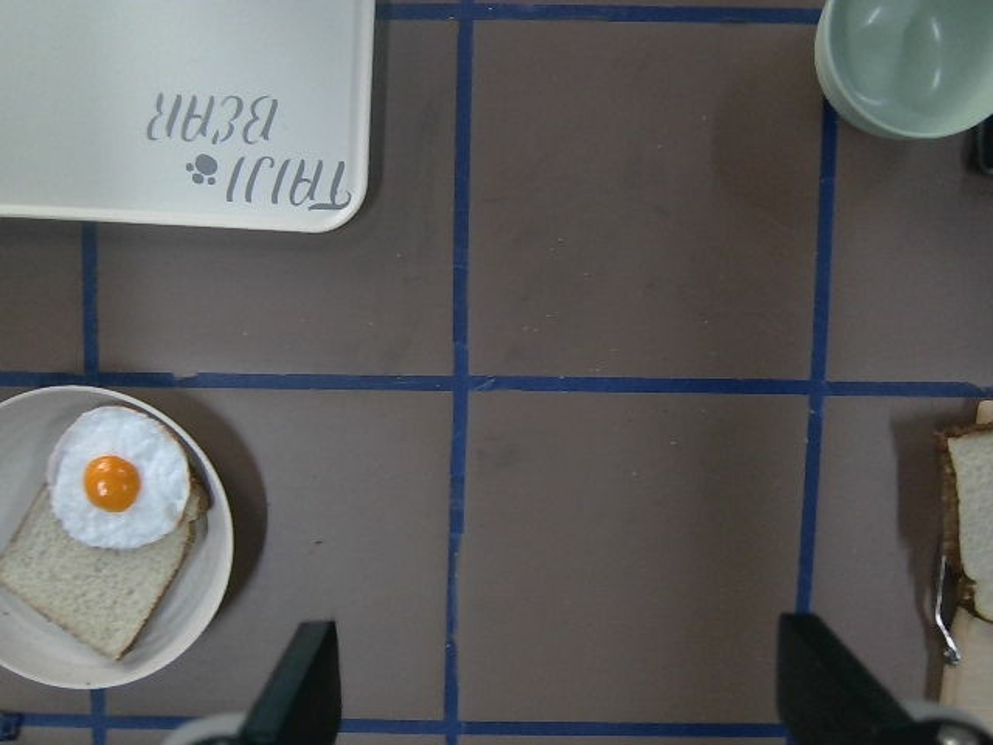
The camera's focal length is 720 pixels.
Query: To get the fried egg at x=118, y=469 centred in the shot as soon as possible, should the camera turn right or left?
Result: left
Query: Moving the fried egg at x=118, y=469 the greatest distance sideways to touch a side border, which border, right or left, would it touch?
Result: right
